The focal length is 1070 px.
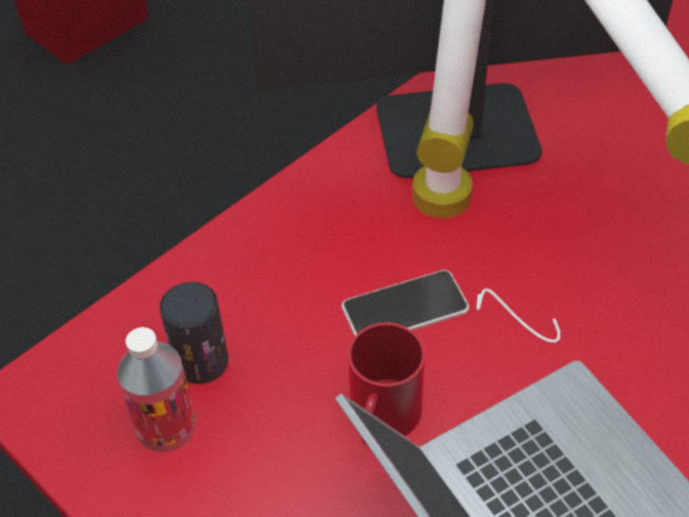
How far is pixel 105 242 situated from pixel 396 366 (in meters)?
1.275

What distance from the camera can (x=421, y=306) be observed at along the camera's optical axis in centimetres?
134.4

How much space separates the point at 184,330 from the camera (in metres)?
1.200

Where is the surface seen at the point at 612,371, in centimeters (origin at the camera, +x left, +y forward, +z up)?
(-32.3, 128.2, -13.6)

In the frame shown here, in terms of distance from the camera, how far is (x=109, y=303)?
53.99 inches

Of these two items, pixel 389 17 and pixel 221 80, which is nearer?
pixel 389 17

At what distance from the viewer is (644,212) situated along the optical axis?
144.5 centimetres

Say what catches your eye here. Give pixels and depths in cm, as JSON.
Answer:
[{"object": "can", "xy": [195, 330], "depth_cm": 120.2}, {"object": "mug", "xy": [388, 364], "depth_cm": 125.6}, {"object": "bottle", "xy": [156, 392], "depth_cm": 113.8}]

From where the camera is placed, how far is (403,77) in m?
2.703

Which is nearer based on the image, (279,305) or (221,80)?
(279,305)

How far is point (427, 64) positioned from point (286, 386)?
1.584ft

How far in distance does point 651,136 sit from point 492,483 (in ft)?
2.048

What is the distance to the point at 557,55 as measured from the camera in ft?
4.812

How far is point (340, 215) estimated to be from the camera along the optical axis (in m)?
1.457

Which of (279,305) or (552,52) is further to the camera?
(552,52)

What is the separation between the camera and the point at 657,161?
1.507 m

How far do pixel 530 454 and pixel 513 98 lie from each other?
1.967 ft

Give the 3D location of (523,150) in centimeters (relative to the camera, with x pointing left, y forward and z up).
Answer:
(-25.4, 151.4, 15.4)
